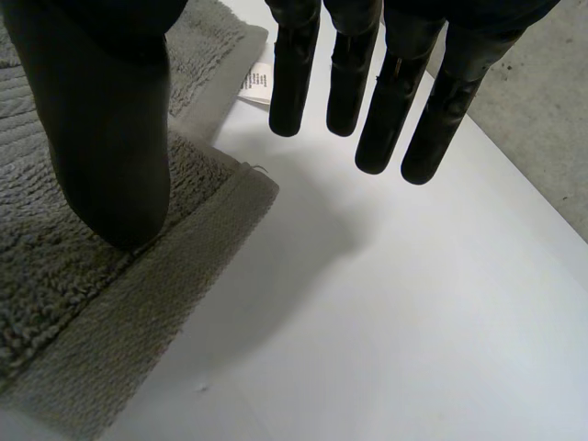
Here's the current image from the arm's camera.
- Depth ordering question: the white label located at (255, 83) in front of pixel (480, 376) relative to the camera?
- No
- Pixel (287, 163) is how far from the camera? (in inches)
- 7.9 in or so.
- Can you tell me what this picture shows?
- A black robotic hand hovers over a grey towel lying on a smooth white surface.
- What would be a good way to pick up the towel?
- Pinch the fabric firmly near its hemmed corner and lift gently so it doesn't slip.
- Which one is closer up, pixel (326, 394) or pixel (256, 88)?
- Pixel (326, 394) is closer to the camera.
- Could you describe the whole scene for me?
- Black robotic fingers reach in from the top of the view, with a thick thumb on the left above a grey terry towel. The towel lies on a white surface, with a small white tag showing near its edge. Beyond the white surface, a rough grey concrete-like area is visible at the upper right.
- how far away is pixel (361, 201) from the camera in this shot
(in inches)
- Looks like 8.6 in.
